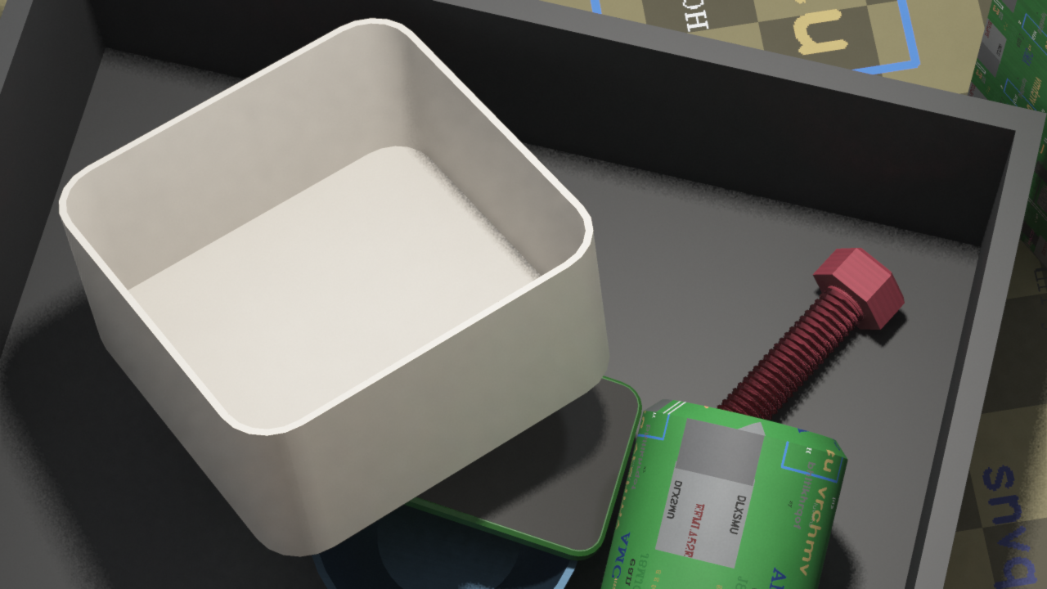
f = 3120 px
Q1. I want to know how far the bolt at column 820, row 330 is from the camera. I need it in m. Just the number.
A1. 1.3

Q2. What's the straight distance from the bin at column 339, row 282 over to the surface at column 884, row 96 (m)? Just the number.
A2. 0.2

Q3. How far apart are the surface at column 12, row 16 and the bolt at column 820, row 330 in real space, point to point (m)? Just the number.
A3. 0.3

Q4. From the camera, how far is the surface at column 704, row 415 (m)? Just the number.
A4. 1.2

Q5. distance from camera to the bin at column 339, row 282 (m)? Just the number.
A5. 1.2

